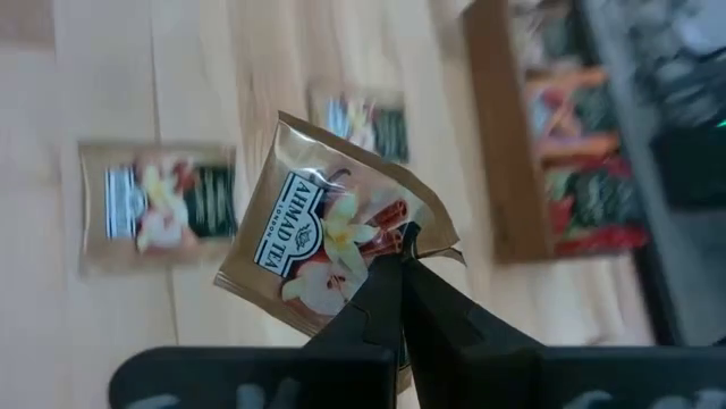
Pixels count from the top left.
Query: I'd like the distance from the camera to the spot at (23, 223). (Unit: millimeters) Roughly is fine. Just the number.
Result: 164
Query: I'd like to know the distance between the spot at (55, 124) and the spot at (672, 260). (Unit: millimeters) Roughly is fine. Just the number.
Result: 2830
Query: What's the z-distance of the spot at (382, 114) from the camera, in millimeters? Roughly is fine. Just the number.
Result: 277
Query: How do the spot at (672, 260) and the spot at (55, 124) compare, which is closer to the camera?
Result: spot at (55, 124)
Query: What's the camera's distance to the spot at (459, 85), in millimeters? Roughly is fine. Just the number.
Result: 327
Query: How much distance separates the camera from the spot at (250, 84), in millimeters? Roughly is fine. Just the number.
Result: 231
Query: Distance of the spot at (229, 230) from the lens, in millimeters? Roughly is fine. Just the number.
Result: 204
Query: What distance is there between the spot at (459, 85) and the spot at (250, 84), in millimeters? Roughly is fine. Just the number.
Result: 187
